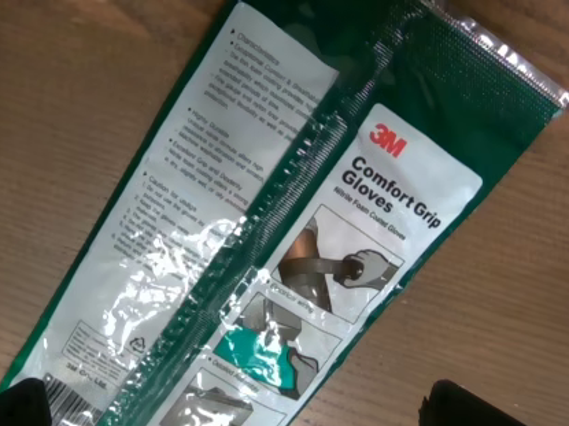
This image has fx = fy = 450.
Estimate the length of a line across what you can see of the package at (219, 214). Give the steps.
Physical size ≈ 13.1 cm
Edges: (141, 147), (360, 336)
Apparent size = √((360 - 141)² + (336 - 147)²) = 289 px
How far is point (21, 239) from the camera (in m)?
0.214
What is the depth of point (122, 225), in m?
0.198
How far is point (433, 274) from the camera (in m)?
0.210
